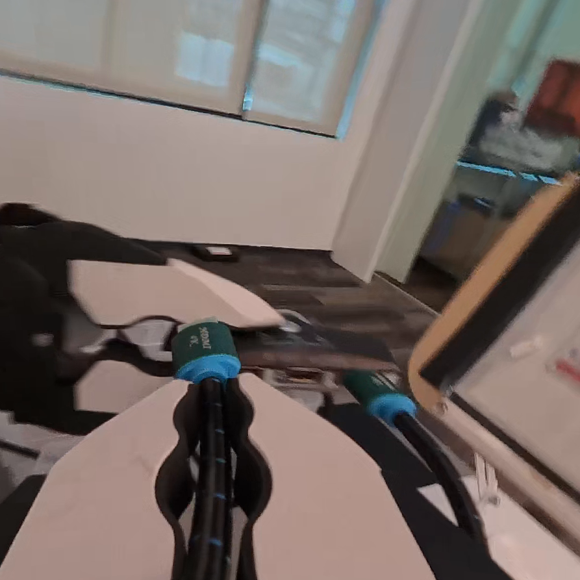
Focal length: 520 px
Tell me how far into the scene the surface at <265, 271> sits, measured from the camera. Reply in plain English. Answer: I'd say 342 centimeters.
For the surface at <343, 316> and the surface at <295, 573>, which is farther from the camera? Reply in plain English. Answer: Farther: the surface at <343, 316>
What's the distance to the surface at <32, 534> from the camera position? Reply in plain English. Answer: 7 centimeters.
